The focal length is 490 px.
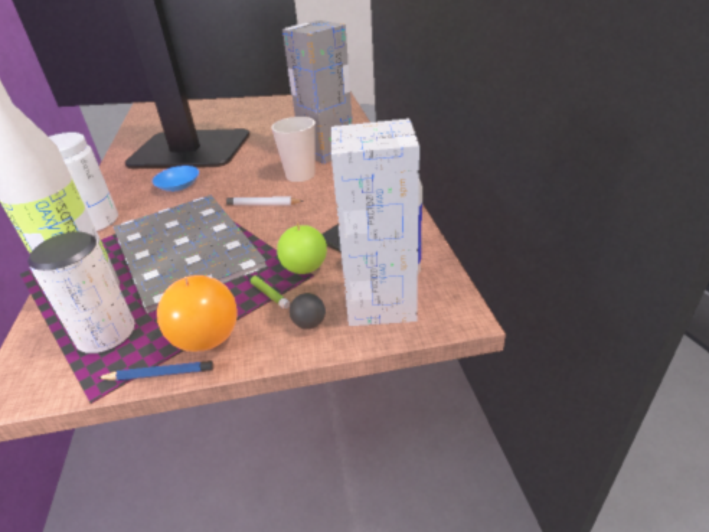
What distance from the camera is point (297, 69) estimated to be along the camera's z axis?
822 millimetres

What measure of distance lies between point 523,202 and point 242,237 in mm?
459

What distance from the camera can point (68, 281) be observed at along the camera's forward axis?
464 millimetres

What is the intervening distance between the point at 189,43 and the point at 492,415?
989 millimetres

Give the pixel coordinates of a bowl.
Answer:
[176,178]

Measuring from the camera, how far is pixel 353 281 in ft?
1.645

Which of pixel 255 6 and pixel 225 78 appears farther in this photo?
pixel 225 78

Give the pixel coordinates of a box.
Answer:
(320, 78)

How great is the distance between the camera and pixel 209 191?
83.2cm

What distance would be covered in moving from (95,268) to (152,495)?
798 millimetres

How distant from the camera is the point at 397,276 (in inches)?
19.66

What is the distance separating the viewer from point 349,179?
17.12 inches

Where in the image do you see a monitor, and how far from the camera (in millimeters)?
(156, 28), 827 millimeters

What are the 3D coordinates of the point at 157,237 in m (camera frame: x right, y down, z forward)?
(-0.285, -0.041, 0.697)

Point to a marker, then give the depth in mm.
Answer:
(261, 201), 767 mm

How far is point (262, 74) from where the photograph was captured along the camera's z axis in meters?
0.878

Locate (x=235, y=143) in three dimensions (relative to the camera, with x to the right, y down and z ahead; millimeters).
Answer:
(-237, -241, 971)

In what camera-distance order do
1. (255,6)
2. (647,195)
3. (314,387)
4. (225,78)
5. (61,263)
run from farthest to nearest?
(314,387), (225,78), (255,6), (647,195), (61,263)

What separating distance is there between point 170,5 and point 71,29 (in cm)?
20.4

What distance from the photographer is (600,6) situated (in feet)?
1.895

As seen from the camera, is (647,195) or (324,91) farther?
(324,91)
